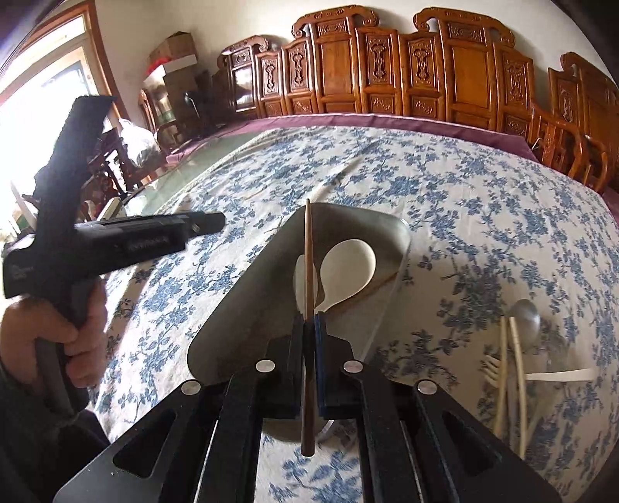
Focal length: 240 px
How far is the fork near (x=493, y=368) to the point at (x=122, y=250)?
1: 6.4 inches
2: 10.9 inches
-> 2
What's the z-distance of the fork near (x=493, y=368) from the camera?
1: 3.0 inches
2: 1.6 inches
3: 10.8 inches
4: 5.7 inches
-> 4
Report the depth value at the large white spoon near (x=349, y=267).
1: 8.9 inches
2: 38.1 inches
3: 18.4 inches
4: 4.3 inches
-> 1
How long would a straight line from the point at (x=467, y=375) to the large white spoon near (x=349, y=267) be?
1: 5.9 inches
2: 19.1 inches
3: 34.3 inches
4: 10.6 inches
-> 1
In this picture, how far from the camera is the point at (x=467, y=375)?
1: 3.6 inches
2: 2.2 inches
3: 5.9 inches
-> 3
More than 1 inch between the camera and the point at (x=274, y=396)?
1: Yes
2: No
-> 1
